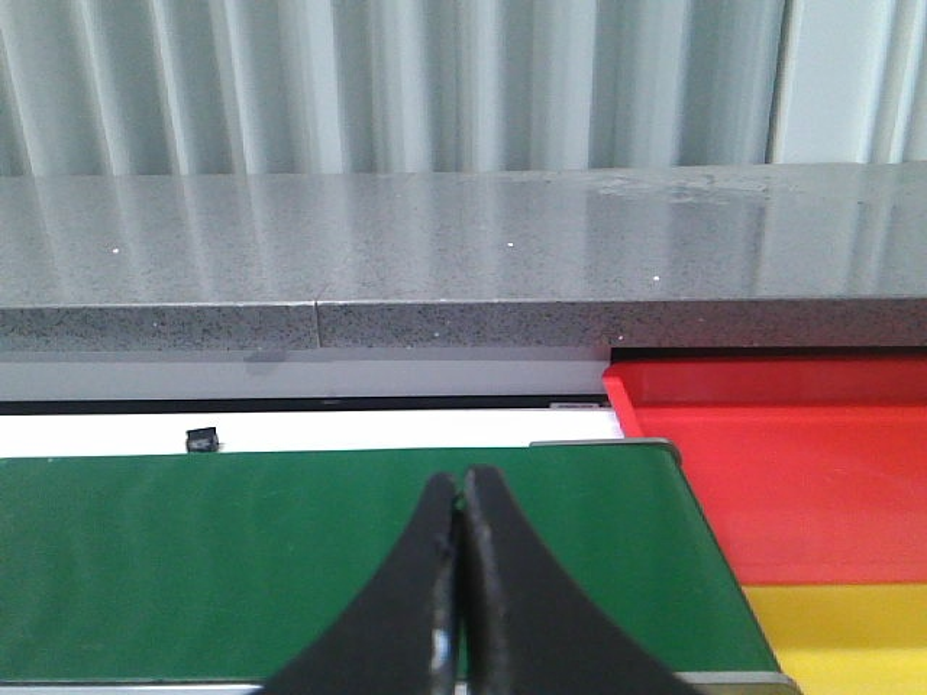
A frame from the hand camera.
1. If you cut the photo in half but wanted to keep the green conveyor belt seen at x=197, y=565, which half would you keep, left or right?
left
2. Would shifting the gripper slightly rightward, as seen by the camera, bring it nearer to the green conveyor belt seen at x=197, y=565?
no
